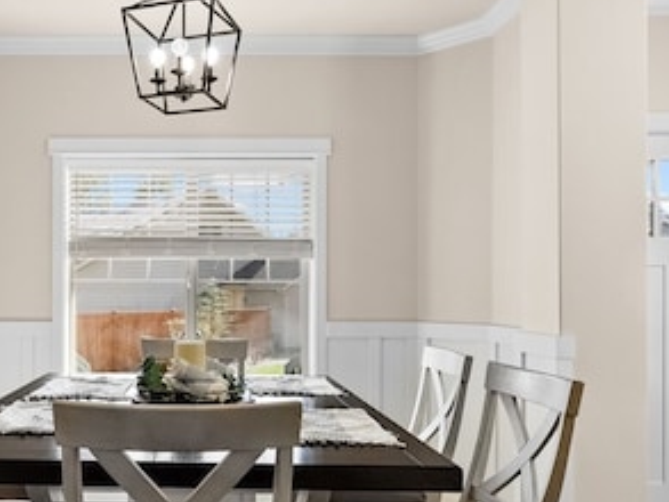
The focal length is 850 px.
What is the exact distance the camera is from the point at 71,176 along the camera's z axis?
4.52 m

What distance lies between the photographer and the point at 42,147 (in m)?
4.44

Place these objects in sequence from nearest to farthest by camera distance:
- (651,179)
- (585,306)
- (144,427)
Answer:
(144,427) < (585,306) < (651,179)

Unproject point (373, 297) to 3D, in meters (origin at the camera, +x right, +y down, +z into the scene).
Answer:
(0.19, 0.26, 4.67)

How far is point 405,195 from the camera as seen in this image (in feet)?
15.5

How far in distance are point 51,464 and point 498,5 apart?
3.34m

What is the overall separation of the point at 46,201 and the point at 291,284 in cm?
140

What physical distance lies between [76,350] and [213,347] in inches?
50.7

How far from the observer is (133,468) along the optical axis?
1.58 meters

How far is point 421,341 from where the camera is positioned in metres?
4.64

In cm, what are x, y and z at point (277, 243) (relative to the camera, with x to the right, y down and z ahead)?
(-32, -4, 465)

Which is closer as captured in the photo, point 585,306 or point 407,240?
point 585,306

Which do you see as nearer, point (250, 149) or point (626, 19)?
point (626, 19)

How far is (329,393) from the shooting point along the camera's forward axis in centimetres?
293

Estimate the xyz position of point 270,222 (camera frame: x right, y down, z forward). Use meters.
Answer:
(-0.36, -0.15, 4.67)

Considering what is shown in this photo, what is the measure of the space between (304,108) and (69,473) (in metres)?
3.33

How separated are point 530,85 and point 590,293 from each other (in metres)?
0.91

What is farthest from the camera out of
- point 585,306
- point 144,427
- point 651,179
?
point 651,179

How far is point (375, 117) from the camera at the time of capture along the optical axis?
4.71 meters

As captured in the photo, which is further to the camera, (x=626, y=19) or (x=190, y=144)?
(x=190, y=144)

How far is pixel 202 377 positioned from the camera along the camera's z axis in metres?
2.34

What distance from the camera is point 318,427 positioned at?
220cm

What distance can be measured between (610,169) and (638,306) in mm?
534
